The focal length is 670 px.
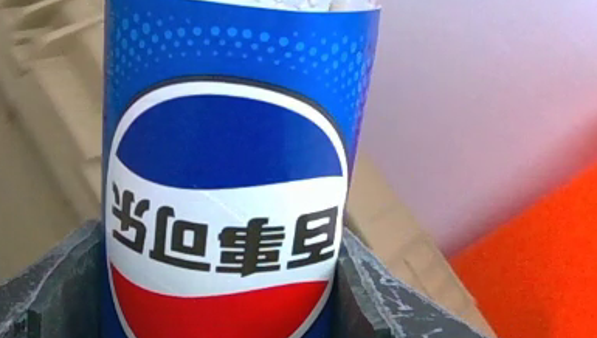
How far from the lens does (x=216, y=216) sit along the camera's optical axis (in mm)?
107

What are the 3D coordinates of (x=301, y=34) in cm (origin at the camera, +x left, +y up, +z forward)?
(0.0, 2.0, 10.2)

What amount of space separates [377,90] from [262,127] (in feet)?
1.818

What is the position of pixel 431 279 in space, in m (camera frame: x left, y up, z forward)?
(-0.088, -0.074, 0.458)

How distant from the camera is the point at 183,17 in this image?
0.099 meters

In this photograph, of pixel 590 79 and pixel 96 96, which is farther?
pixel 590 79

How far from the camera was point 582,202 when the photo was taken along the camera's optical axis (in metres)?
0.613

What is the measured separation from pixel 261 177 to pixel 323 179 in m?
0.012

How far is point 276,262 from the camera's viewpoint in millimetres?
112

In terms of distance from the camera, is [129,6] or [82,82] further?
[82,82]

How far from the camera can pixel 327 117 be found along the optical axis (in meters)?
0.109

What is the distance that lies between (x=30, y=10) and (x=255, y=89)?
287 mm

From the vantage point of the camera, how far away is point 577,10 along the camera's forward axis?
23.40 inches

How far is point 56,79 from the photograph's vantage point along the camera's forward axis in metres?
0.348

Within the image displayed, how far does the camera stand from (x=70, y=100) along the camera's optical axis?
1.138ft

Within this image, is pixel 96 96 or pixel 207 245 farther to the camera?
pixel 96 96

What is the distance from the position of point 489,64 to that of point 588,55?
0.087 m

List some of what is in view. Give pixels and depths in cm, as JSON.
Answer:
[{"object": "cola bottle", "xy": [241, 168], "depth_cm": 10.5}]
